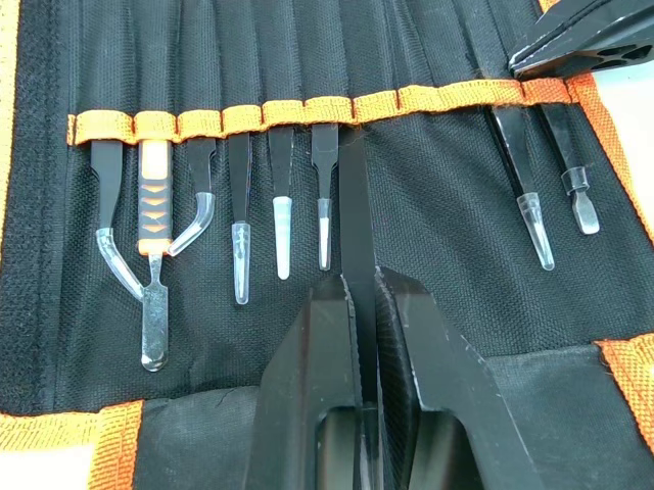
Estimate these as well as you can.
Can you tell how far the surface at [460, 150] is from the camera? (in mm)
129
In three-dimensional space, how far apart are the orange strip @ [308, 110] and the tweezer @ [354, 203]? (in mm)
38
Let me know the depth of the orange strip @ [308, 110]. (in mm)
129
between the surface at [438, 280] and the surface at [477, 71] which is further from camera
surface at [477, 71]
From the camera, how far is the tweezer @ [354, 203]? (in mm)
111
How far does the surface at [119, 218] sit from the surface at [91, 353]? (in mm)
38
